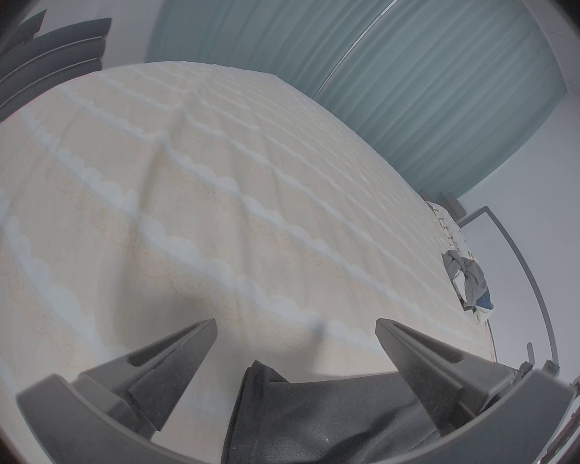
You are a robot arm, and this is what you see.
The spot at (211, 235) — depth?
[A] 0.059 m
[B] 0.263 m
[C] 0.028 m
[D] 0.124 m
D
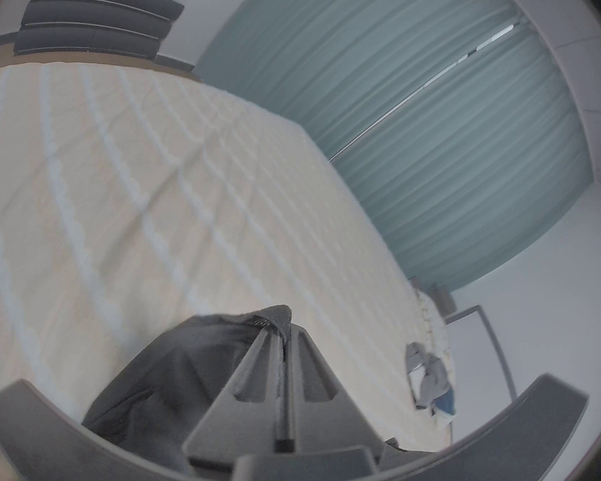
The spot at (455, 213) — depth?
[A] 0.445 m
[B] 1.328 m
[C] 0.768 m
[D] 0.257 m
B
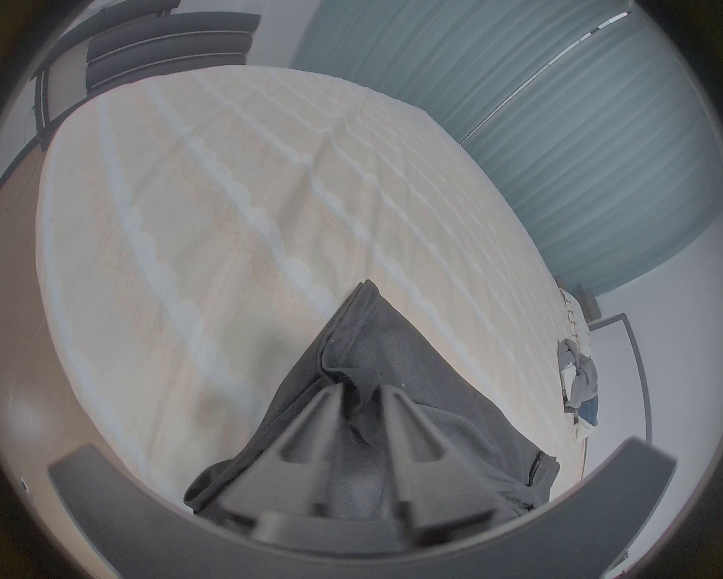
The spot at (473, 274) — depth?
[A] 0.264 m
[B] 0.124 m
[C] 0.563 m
A
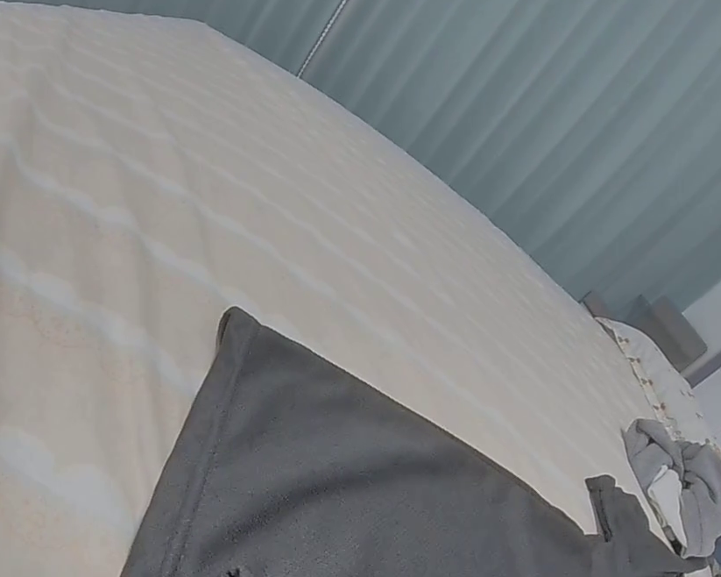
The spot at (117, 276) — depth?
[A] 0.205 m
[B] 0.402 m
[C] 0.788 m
A
